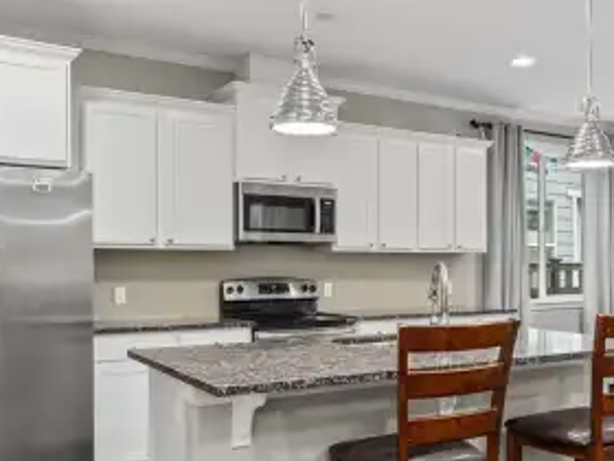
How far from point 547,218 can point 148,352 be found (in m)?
5.10

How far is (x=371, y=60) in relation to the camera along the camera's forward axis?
17.3 ft

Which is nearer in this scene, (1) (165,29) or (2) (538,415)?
(2) (538,415)

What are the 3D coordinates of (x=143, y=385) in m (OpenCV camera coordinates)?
(-0.93, 0.90, 4.49)

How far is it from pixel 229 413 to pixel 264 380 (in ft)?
1.20

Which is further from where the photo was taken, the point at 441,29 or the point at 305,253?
the point at 305,253

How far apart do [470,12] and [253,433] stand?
9.04 ft

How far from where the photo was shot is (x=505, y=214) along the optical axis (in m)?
6.47

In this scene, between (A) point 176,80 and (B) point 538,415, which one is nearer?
(B) point 538,415

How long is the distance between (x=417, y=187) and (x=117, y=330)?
2.58 m

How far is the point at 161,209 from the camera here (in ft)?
15.9

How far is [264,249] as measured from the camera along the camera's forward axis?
5.48 m

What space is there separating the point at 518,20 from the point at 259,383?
3029mm

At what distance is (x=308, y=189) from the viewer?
17.6 feet

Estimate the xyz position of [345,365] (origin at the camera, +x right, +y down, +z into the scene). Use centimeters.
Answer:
(13, 45, 251)

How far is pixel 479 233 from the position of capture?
244 inches

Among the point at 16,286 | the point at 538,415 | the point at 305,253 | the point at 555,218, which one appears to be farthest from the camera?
the point at 555,218

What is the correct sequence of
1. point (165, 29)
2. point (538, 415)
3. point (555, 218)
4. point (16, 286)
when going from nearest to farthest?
point (538, 415)
point (16, 286)
point (165, 29)
point (555, 218)

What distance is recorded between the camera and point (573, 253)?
23.8ft

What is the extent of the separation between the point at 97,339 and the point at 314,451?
2049 millimetres

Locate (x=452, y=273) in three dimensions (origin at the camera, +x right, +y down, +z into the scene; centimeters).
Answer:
(127, 37, 639)

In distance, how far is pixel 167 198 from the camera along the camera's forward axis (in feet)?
15.9

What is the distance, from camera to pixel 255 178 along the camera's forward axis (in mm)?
5121
